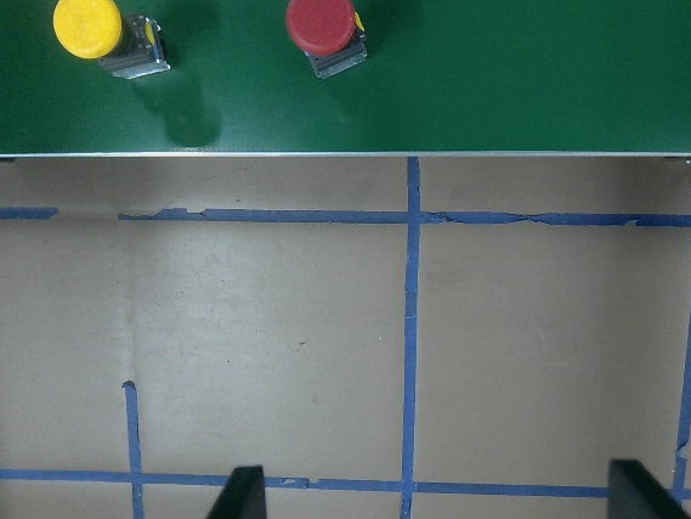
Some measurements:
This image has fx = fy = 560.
> Does a forward move of 0.3 m take the gripper's fingertips past the red button near [319, 12]?
yes
> If the red button near [319, 12] stays put, which way does the yellow button near [88, 18] go to reach it, right or left?
right
